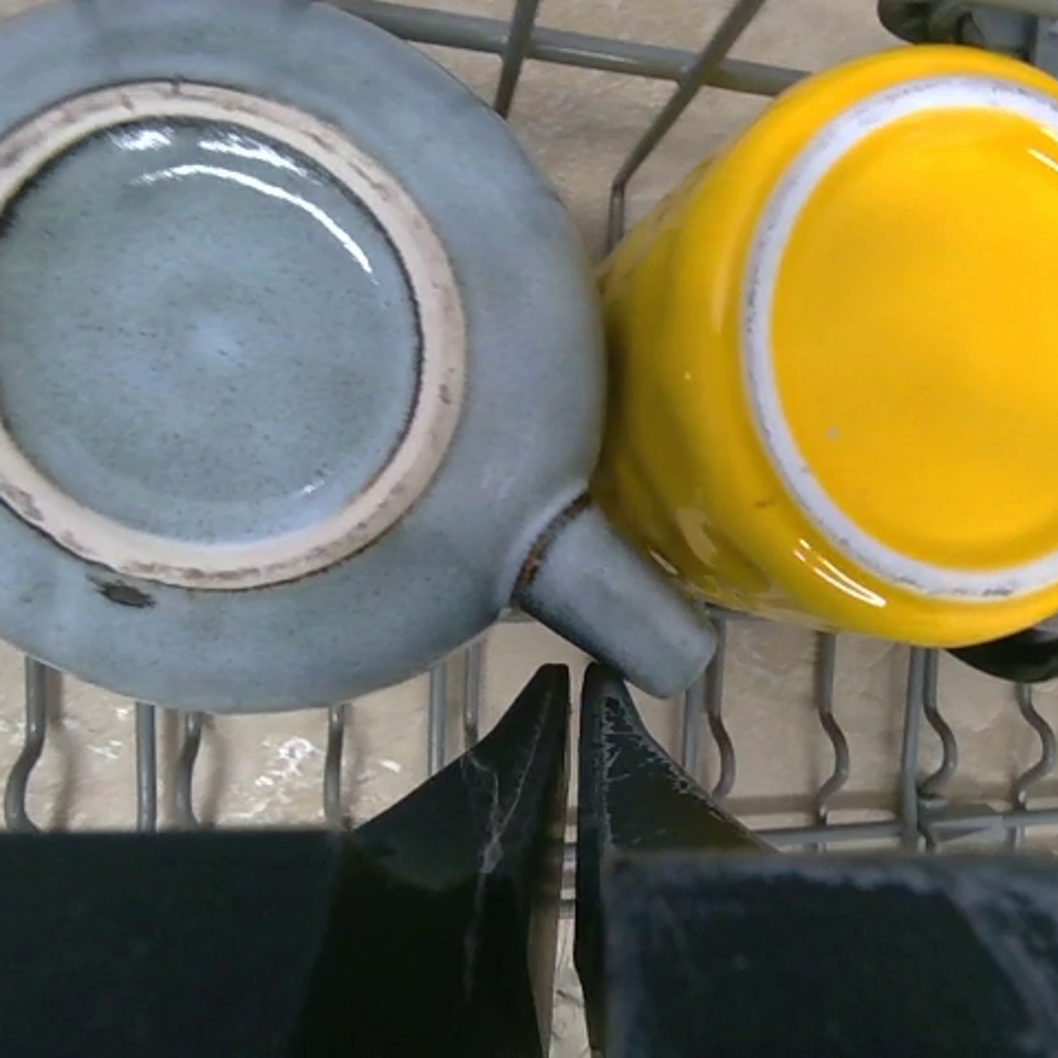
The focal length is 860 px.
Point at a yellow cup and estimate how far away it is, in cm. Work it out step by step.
Location: (907, 373)
Endpoints: (891, 634), (910, 48)
Size in pixels = √((910 - 891)² + (634 - 48)²) = 586 px
Actual size ≈ 7.6 cm
Depth = focal length · actual size / size in pixels = 860 · 7.6 / 586 = 11.2 cm
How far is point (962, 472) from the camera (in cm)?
11.3
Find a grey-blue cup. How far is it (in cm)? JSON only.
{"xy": [258, 384], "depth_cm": 9.1}
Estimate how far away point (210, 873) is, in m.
0.033
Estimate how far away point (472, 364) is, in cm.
9.6
